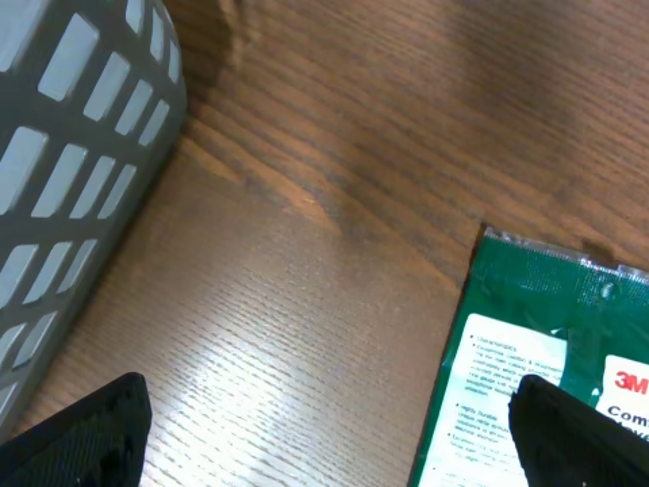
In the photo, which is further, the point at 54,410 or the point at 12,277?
the point at 54,410

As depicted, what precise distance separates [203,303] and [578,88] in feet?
0.76

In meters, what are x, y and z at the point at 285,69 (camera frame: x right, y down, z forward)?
(-0.021, -0.094, 0.239)

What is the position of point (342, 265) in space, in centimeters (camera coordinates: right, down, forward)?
(1.0, 1.2, 23.4)

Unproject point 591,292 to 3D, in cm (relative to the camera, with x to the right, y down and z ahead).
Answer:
(13.3, 2.5, 21.6)

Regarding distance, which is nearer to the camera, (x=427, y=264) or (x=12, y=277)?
(x=12, y=277)

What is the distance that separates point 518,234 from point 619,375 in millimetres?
82

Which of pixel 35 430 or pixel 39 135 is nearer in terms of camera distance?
pixel 35 430

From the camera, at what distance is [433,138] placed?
0.23 metres

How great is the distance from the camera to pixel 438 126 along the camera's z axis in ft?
0.77

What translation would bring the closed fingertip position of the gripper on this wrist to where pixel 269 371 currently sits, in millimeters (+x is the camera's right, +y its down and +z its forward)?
(-29, 34, 139)

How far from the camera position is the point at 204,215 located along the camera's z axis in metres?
0.24

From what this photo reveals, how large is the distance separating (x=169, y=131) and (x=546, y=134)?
0.20 metres

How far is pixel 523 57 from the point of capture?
232 millimetres

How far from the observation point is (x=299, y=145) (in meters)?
0.24

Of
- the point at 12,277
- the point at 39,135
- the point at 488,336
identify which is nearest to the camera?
the point at 39,135

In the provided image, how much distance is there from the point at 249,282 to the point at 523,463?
0.555 ft

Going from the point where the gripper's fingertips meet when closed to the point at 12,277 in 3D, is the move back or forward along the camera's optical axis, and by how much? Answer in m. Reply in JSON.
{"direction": "forward", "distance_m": 0.052}

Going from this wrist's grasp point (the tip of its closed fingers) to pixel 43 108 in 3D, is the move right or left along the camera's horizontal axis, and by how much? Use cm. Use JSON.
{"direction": "left", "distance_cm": 7.8}

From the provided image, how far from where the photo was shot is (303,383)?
23.3 cm

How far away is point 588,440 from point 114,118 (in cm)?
16.9

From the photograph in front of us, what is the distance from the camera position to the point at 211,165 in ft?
0.78

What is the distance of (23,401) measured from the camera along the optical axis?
0.22m

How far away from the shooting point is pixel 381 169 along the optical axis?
0.769 feet

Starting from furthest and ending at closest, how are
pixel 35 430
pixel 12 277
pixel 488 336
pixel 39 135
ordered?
pixel 488 336 > pixel 12 277 > pixel 39 135 > pixel 35 430

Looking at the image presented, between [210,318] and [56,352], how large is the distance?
86mm

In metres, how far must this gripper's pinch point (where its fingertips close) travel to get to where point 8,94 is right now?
0.11
